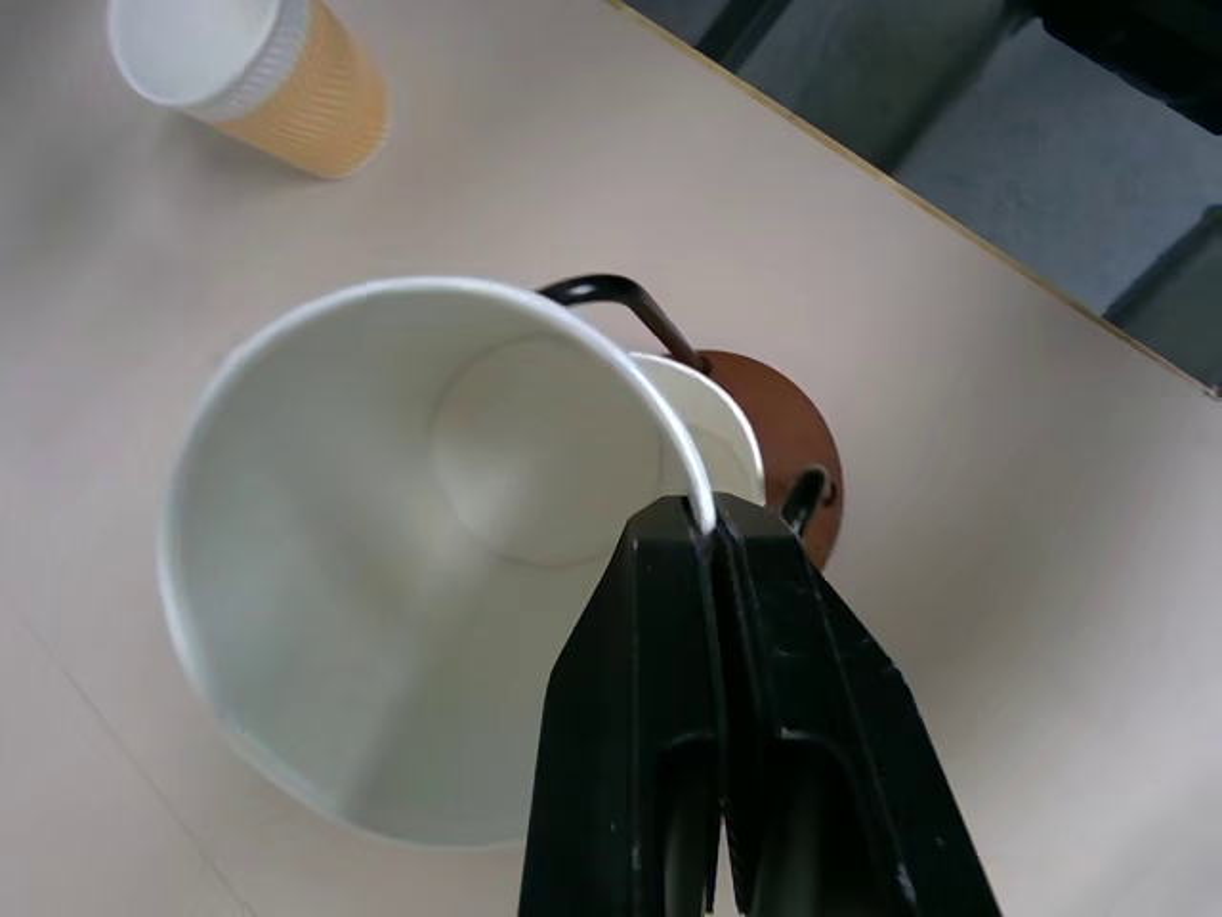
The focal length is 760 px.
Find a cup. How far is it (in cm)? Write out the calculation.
Pixel: (270, 71)
Edge pixels: (134, 88), (384, 88)
Size in pixels = 384 - 134 = 250 px
Real size ≈ 9.5 cm
Distance from the camera = focal length · real size / size in pixels = 760 · 9.5 / 250 = 28.9 cm
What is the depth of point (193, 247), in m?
0.343
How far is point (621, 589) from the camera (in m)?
0.072
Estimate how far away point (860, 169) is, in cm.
27.5
